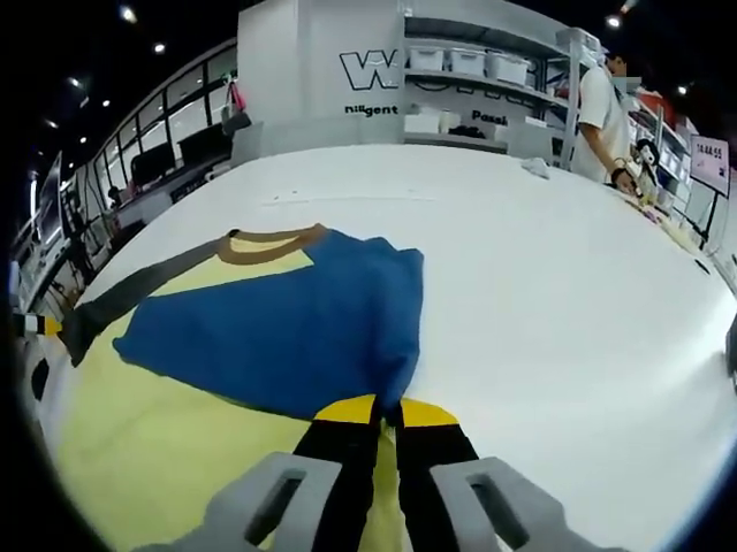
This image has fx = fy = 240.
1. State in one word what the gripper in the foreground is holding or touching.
Sleeve
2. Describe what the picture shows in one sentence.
A gripper with yellow-tipped fingers is at the blue sleeve of a yellow shirt on a white table, with shelves and a person in a white shirt in the background.
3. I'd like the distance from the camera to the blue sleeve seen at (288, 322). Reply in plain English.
Close to 16.1 cm.
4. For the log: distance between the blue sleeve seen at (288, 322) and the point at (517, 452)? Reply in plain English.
Close to 16.6 cm.
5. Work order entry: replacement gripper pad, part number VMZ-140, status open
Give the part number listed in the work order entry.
The part number listed is VMZ-140.
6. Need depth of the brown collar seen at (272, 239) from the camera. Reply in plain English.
Close to 25.5 cm.
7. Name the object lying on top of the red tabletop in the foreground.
The tabletop is white, not red, and a long-sleeved garment is lying on it.
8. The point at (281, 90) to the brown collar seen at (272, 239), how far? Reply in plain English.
It comes to 249.9 cm.
